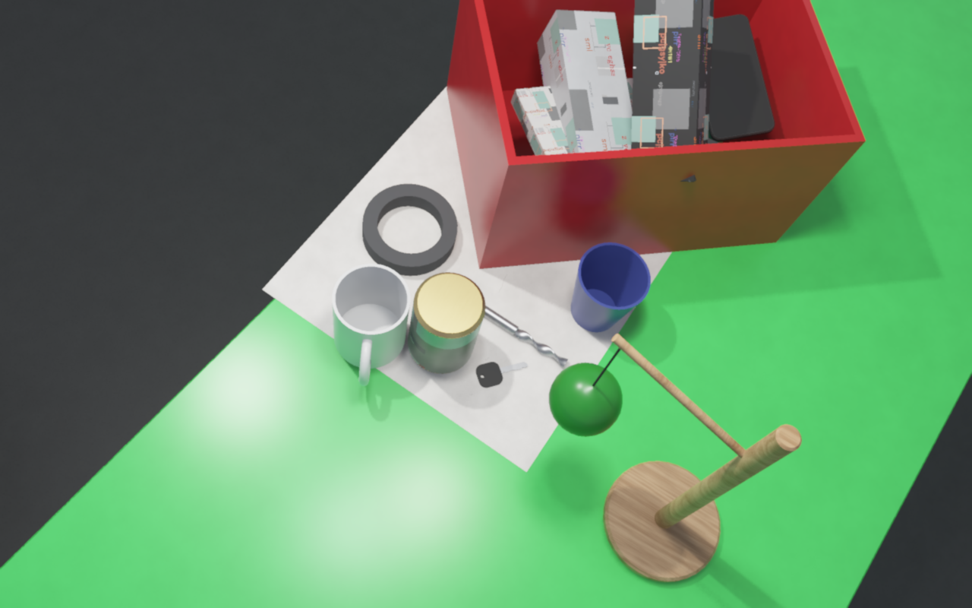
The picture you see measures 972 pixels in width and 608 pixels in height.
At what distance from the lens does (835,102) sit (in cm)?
96.4

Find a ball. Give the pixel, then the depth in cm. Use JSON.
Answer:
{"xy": [585, 400], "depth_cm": 78.2}

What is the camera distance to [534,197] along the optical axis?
36.44 inches

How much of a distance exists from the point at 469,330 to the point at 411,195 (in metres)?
0.23

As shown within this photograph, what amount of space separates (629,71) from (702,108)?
251 millimetres

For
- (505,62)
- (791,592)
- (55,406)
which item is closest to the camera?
(791,592)

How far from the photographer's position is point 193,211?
2071 millimetres

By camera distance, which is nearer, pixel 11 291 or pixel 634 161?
pixel 634 161

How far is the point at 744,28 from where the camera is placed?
3.492 ft

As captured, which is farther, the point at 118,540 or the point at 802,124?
the point at 802,124

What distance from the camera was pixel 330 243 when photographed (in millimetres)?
1047

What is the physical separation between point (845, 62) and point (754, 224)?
37.1 cm

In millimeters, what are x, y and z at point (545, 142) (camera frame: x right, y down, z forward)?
(65, -176, 982)

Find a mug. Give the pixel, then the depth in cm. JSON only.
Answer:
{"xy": [370, 310], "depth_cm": 101.4}

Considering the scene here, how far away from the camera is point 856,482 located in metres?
1.01

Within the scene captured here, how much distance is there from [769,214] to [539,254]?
273 mm

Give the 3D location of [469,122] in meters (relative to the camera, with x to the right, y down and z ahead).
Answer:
(-0.019, -0.207, 1.030)

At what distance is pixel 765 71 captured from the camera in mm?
1100

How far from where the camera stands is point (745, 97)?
1.04m
